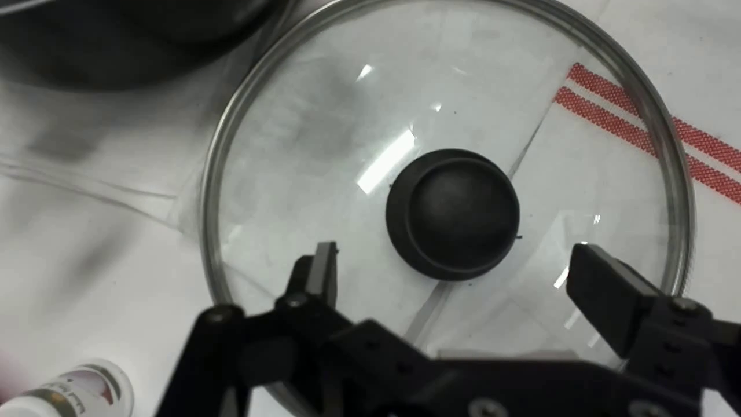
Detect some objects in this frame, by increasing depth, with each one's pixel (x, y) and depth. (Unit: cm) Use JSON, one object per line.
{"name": "black pot", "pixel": [72, 44], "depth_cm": 15.3}
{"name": "glass pot lid", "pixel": [455, 157], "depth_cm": 19.8}
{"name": "red striped white towel", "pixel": [590, 171], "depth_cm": 22.9}

